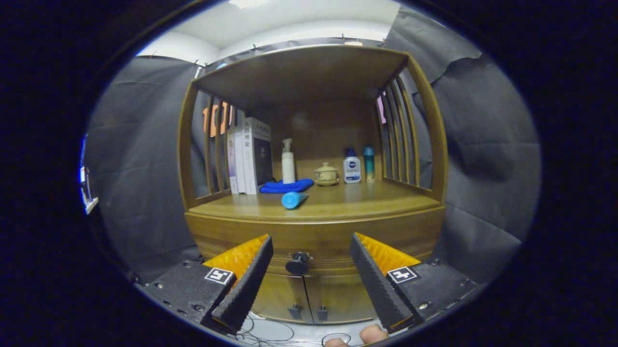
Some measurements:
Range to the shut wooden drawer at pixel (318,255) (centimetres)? 23.3 centimetres
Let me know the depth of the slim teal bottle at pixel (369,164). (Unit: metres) 0.607 metres
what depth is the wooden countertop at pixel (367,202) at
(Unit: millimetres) 296 millimetres
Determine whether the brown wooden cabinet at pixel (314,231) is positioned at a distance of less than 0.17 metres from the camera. no
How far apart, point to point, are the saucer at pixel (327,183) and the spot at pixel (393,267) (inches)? 18.9 inches
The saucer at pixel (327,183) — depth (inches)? 22.0 inches
